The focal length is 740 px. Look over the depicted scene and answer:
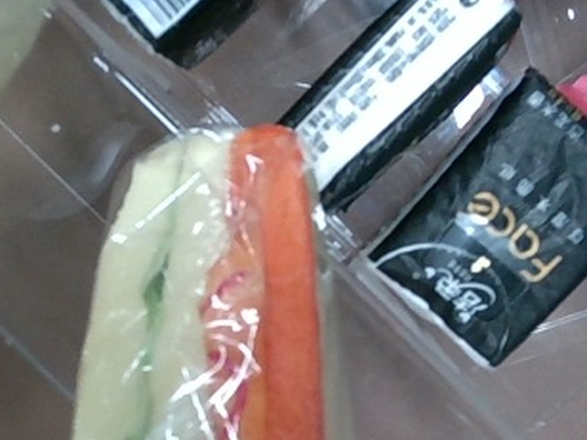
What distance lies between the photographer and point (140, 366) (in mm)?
133

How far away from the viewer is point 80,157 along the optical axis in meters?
0.341

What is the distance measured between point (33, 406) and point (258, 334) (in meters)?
0.253

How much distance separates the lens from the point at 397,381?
337mm

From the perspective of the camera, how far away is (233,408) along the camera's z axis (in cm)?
12.6

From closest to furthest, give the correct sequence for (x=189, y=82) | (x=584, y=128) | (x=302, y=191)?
(x=302, y=191)
(x=584, y=128)
(x=189, y=82)

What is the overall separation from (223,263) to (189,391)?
0.029 metres

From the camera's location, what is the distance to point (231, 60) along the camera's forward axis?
332 millimetres

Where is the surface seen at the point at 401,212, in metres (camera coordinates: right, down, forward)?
(0.033, -0.002, 0.227)

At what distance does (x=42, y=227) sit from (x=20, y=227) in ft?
0.037

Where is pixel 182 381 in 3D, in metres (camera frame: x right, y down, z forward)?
(-0.020, 0.029, 0.129)

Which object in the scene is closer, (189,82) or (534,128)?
(534,128)

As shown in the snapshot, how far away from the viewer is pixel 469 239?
217mm

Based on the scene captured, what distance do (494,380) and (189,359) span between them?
0.774ft

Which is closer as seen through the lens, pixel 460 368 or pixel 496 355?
pixel 496 355

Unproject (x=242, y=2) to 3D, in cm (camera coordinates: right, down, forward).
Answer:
(-1.4, -6.0, 21.3)

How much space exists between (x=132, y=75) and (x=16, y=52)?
0.167m

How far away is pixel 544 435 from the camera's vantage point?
336 mm

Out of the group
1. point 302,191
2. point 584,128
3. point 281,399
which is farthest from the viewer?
point 584,128

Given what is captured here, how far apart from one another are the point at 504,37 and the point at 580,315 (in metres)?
0.181

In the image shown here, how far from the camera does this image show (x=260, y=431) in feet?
0.406

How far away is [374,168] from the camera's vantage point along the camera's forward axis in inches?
7.88

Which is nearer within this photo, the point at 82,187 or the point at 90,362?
the point at 90,362
